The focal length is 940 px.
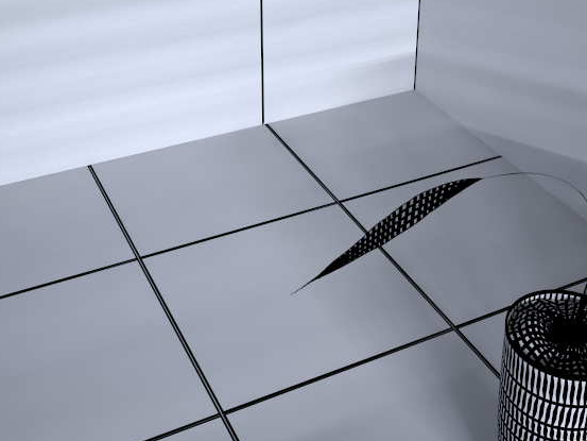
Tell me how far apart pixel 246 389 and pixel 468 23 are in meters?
1.42

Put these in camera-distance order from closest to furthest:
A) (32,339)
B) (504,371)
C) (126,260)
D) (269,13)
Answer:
(504,371)
(32,339)
(126,260)
(269,13)

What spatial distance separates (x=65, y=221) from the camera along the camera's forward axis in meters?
2.72

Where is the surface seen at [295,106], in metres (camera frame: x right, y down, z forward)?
(0.01, -0.39, 3.20)

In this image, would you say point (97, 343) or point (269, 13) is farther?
point (269, 13)

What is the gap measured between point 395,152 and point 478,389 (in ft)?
3.38

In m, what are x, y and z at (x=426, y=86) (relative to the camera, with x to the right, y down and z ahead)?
(0.47, -0.47, 3.31)

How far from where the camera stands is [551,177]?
280 centimetres

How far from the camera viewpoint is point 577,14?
8.12ft

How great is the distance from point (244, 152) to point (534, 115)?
3.02 feet

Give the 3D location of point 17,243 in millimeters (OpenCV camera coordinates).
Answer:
(-751, 58, 2639)

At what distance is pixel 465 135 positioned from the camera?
3.11 metres

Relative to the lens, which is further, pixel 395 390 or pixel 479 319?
pixel 479 319

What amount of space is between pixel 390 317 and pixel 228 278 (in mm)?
434

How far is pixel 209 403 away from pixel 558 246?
1.07 m

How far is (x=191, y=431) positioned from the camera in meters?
2.10

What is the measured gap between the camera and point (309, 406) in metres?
2.15

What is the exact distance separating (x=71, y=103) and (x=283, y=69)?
2.31ft

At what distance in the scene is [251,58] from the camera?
9.91ft

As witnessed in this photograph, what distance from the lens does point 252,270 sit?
254 cm

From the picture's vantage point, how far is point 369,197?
282 cm

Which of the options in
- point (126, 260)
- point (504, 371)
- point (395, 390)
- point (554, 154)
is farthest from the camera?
point (554, 154)

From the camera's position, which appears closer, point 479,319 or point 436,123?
point 479,319
